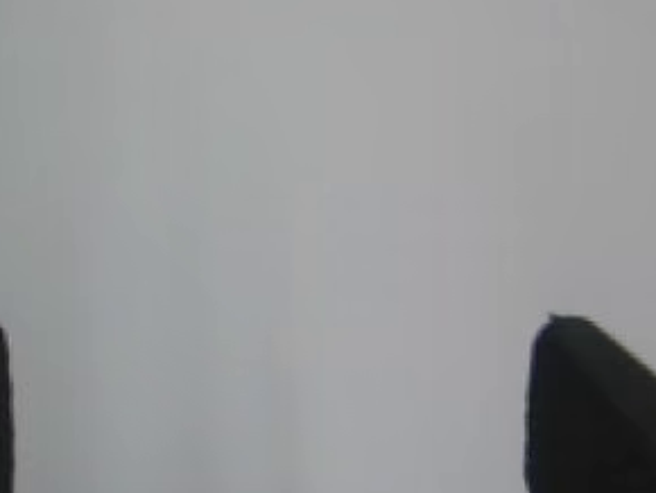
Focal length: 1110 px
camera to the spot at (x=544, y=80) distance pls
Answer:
approx. 44.3 cm
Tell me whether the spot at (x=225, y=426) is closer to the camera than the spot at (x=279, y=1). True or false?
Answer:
true
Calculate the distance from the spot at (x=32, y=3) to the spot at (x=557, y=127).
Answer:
approx. 21.9 cm
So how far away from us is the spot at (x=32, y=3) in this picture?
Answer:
approx. 45.1 cm
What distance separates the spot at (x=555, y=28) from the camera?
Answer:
approx. 45.8 cm
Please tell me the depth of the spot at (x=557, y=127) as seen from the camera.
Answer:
approx. 43.2 cm
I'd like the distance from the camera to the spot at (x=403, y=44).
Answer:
approx. 45.0 cm
